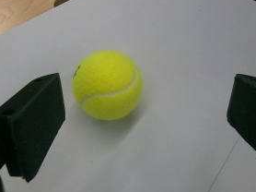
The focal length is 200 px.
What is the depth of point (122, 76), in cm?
16.7
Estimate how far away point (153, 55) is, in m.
0.265
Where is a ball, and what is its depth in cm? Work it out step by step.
Location: (107, 84)
Edges: (72, 85), (142, 85)
Size in pixels = 142 - 72 = 70 px
True size ≈ 6.2 cm
Depth = focal length · true size / size in pixels = 200 · 6.2 / 70 = 17.7 cm
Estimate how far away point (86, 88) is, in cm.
16.6
